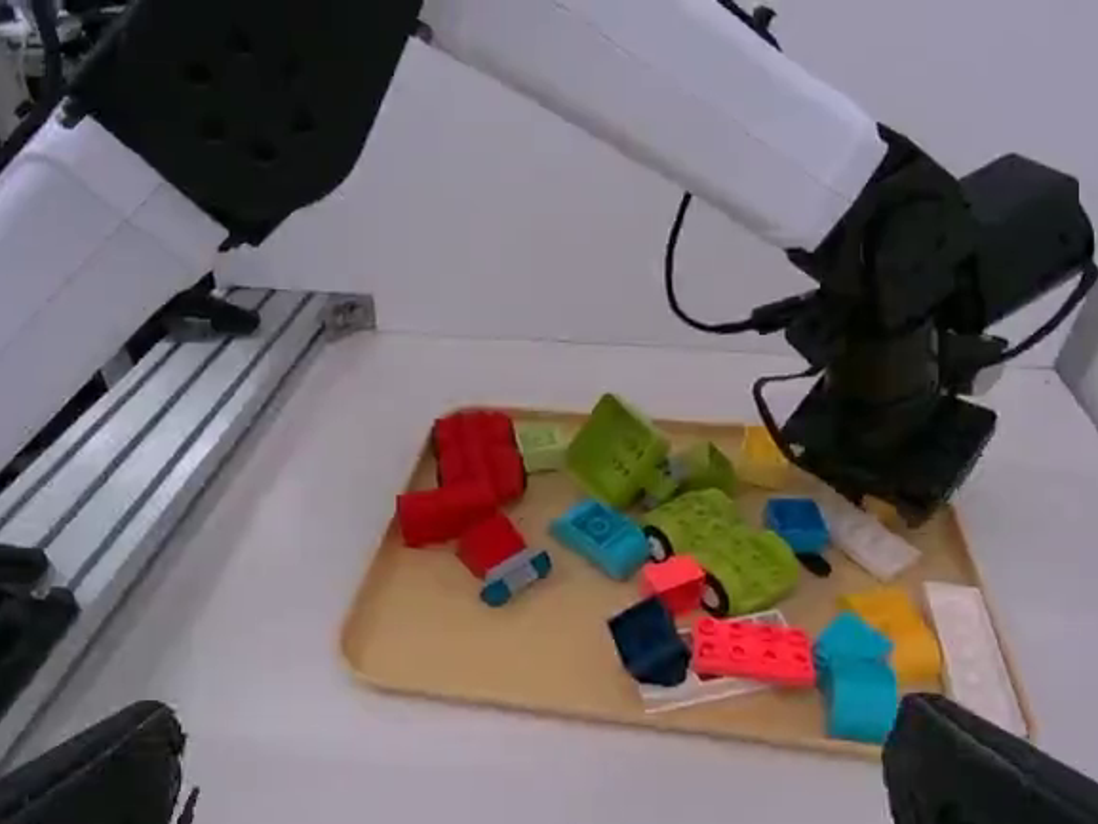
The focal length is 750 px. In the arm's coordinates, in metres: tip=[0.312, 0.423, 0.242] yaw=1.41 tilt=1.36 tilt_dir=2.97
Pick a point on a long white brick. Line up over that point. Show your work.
Long white brick: at (977, 657)
Spot straight below the gripper: below the picture
Error right in the picture ≈ 0.244 m
Error up in the picture ≈ 0.205 m
Picture right, in the arm's axes = (cos(yaw), sin(yaw)) = (cos(1.41), sin(1.41)) = (0.160, 0.987)
Picture up, in the arm's axes = (-sin(yaw), cos(yaw)) = (-0.987, 0.160)
Move = error right × picture right + error up × picture up = 0.244 × (0.160, 0.987) + 0.205 × (-0.987, 0.160) = (-0.163, 0.274) m
Target = tip + move = (0.312, 0.423) + (-0.163, 0.274) = (0.149, 0.697) m
Distance to move = √((-0.163)² + 0.274²) = 0.319 m
Lined up already (within 0.02 m)? 0.319 ≥ 0.02, so no
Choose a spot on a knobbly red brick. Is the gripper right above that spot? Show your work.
Knobbly red brick: at (750, 649)
Spot straight below the gripper: below the picture
Error right in the picture ≈ 0.116 m
Error up in the picture ≈ 0.203 m
Picture right, in the arm's axes = (cos(yaw), sin(yaw)) = (cos(1.41), sin(1.41)) = (0.160, 0.987)
Picture up, in the arm's axes = (-sin(yaw), cos(yaw)) = (-0.987, 0.160)
Move = error right × picture right + error up × picture up = 0.116 × (0.160, 0.987) + 0.203 × (-0.987, 0.160) = (-0.182, 0.147) m
Target = tip + move = (0.312, 0.423) + (-0.182, 0.147) = (0.130, 0.570) m
Distance to move = √((-0.182)² + 0.147²) = 0.234 m
Lined up (within 0.02 m)? 0.234 ≥ 0.02, so no
